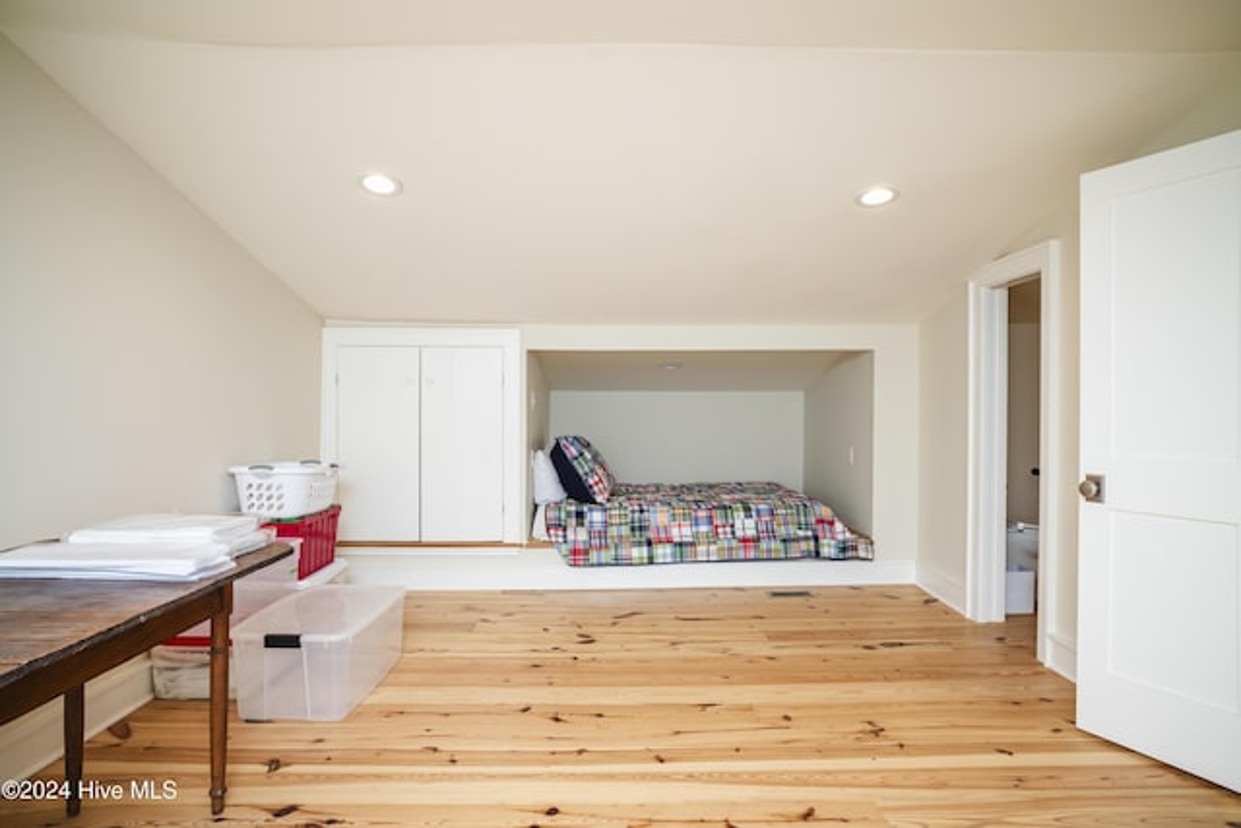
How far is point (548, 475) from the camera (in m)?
3.37
